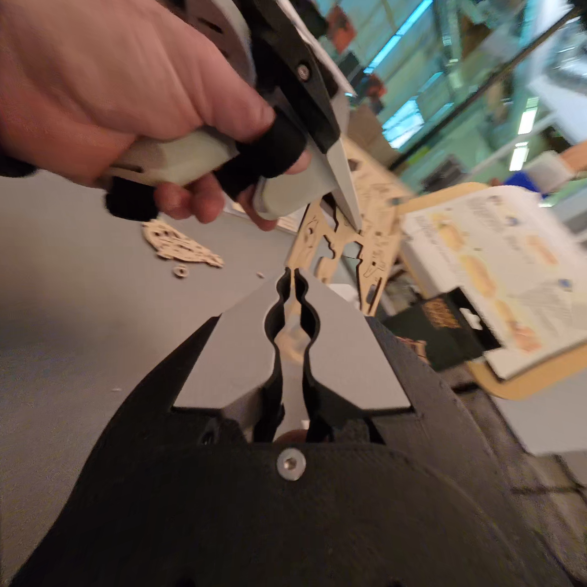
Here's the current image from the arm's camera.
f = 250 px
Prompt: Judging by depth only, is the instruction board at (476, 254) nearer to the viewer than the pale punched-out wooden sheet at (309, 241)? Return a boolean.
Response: false

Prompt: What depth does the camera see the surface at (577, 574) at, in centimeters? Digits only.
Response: 262.5

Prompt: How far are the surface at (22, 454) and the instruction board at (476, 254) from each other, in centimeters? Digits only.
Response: 55.5

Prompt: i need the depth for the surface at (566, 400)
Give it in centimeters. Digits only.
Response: 325.6

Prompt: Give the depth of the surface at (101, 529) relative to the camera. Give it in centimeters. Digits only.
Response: 4.1

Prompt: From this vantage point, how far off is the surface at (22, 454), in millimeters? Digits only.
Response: 141

